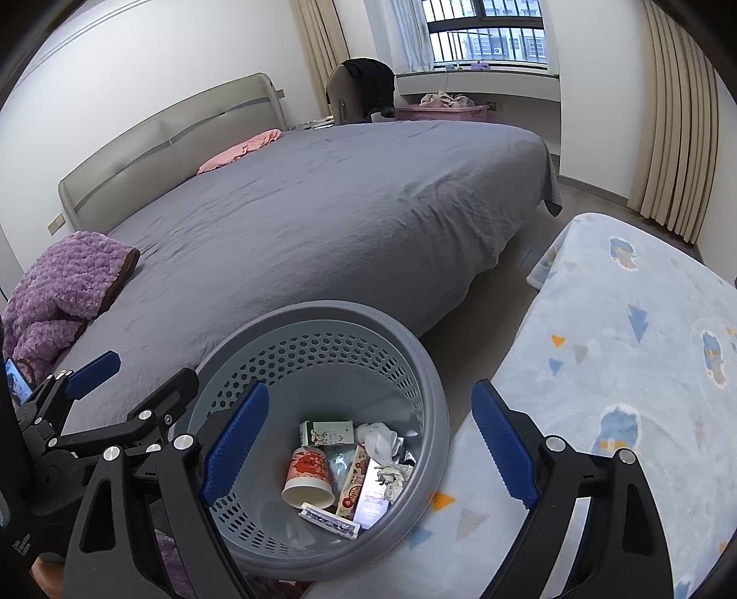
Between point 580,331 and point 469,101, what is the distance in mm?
2228

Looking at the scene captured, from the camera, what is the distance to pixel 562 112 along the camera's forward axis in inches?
42.68

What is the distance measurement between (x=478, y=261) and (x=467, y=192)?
0.553 feet

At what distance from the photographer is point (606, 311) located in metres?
0.229

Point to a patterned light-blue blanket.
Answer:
[622, 369]

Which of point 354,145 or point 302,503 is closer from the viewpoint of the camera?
point 302,503

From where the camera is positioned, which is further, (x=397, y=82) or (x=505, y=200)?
(x=397, y=82)

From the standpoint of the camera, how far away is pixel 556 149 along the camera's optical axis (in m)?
1.611

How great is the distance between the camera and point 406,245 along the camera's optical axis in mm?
445

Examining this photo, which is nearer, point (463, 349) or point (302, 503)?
point (302, 503)

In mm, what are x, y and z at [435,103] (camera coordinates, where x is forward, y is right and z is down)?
(1710, 501, -1633)

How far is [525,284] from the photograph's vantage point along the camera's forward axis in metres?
0.888

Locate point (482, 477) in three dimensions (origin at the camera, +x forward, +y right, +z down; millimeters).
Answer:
(163, 78, 114)

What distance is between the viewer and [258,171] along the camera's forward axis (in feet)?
2.936

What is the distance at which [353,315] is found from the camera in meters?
0.277

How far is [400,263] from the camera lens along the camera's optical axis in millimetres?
447

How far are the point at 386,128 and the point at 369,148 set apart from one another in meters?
0.372

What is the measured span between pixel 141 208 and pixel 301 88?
1.805 metres

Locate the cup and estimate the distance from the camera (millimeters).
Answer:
[309,479], 322 millimeters
